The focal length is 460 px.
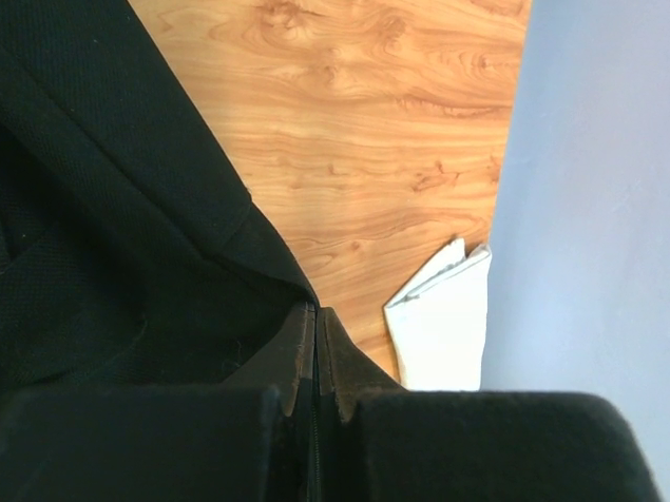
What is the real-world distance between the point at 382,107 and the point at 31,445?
41.3cm

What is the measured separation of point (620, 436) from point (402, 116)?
427mm

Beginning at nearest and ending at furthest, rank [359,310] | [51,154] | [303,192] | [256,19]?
[51,154]
[256,19]
[303,192]
[359,310]

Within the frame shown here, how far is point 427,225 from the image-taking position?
513mm

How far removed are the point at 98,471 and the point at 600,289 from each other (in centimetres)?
66.9

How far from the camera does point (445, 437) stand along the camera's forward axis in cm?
3.3

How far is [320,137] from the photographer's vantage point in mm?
372

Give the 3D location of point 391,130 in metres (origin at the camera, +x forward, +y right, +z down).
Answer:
(0.430, 0.053, -0.113)

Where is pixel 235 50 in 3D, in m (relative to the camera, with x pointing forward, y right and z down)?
(0.301, -0.066, -0.134)

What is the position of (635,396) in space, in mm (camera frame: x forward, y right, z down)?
(585, 382, 185)

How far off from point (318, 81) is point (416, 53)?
0.124 metres

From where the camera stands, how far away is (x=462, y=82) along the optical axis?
0.486 meters

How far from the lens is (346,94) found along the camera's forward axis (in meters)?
0.379

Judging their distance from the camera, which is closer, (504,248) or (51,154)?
(51,154)

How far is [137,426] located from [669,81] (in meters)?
0.642

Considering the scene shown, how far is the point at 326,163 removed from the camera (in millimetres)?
384

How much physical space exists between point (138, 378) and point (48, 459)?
0.697 feet

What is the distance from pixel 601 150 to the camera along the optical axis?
0.567m

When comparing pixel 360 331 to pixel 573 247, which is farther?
pixel 573 247

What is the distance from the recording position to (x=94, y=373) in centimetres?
21.5

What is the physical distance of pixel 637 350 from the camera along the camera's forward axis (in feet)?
1.882

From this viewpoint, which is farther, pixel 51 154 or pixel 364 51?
pixel 364 51

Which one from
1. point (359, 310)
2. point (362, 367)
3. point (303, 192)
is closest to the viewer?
point (362, 367)
